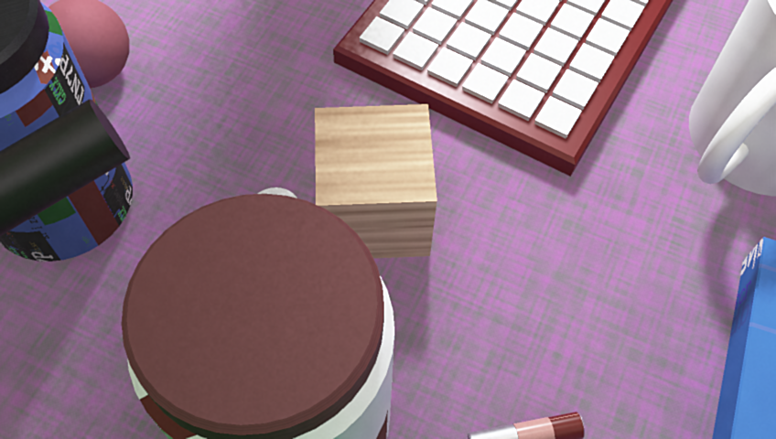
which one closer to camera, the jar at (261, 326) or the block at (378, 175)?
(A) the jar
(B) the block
A
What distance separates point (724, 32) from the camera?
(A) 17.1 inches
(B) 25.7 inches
A
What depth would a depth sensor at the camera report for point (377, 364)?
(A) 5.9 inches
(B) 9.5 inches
B
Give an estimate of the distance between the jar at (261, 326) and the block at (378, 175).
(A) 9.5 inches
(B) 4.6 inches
B
